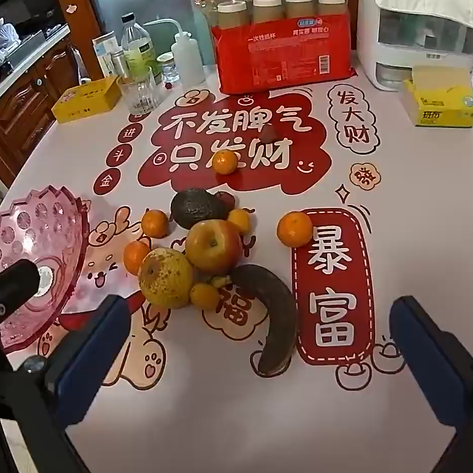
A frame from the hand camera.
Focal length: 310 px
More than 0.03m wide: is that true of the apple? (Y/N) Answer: Y
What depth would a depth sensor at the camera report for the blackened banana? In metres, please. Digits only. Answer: 0.322
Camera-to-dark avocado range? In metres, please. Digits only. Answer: 0.395
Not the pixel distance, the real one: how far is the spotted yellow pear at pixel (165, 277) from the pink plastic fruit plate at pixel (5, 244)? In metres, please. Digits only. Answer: 0.348
